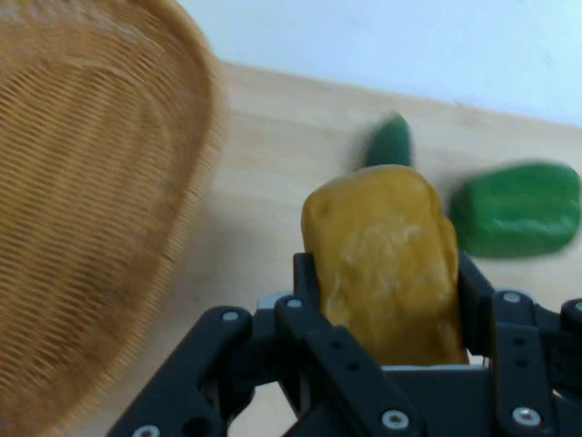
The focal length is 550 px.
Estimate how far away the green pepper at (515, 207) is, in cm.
41.7
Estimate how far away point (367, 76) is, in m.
0.494
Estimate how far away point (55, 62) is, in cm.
43.2
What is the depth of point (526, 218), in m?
0.391
